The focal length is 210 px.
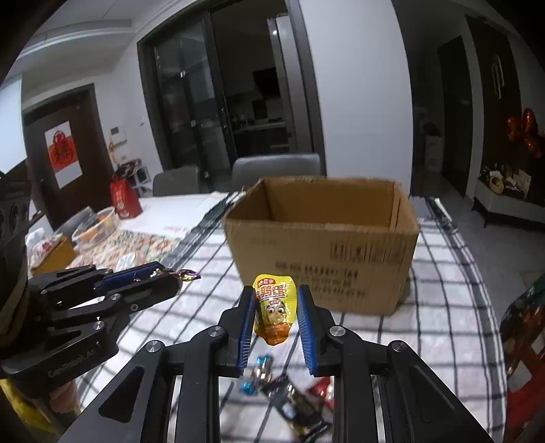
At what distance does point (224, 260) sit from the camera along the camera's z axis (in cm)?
44.0

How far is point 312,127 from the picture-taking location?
4.042 feet

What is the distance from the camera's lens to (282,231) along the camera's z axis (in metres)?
0.229

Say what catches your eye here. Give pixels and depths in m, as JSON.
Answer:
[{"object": "red bag", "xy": [124, 198], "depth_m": 0.745}, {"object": "box", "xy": [324, 245], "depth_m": 0.221}, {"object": "candy", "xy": [186, 273], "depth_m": 0.150}, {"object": "yellow snack pouch", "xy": [274, 312], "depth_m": 0.117}]

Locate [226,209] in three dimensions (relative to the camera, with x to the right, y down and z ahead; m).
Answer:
(-0.161, -0.083, 0.664)

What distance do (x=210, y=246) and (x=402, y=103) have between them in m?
1.307

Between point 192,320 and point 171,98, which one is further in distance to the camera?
point 171,98

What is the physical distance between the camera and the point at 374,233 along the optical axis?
191 millimetres

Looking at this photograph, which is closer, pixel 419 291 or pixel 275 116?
pixel 419 291

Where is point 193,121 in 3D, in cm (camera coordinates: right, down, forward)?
(-72.3, -99.8, 156.2)

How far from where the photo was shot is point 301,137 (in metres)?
1.454

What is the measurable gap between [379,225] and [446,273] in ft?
0.551

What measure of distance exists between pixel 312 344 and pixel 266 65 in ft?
12.703

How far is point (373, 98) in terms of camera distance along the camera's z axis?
0.969 metres

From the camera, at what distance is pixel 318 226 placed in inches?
8.36

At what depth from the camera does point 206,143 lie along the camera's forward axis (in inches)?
65.86

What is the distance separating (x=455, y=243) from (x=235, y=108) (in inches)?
159.77
